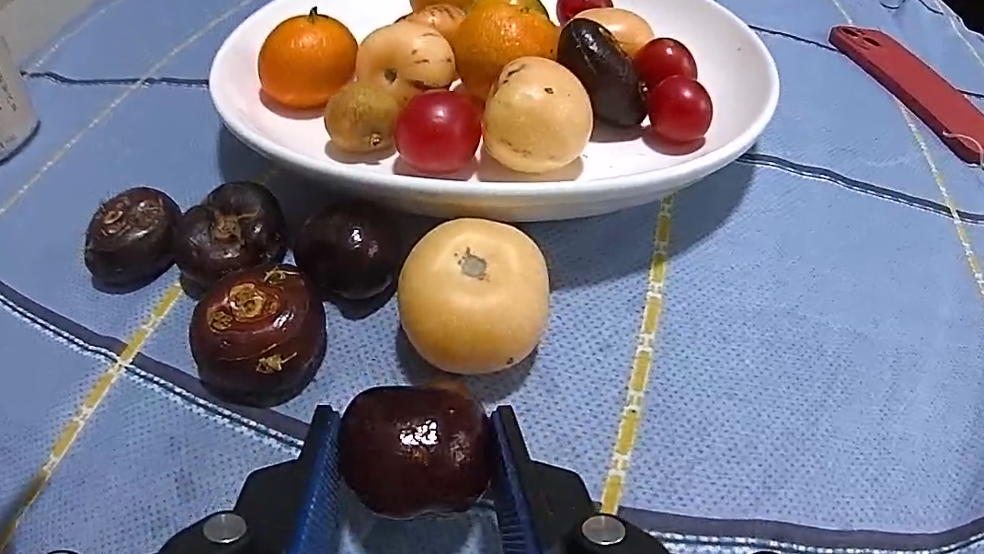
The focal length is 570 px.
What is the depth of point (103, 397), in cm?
16.5
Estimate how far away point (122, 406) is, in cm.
16.2
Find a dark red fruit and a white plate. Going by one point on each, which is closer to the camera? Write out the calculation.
Dark red fruit: at (414, 451), depth ≈ 10.4 cm
White plate: at (708, 168), depth ≈ 15.4 cm
Depths: 10.4 < 15.4
Closer to the camera: dark red fruit
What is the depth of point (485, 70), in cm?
20.9
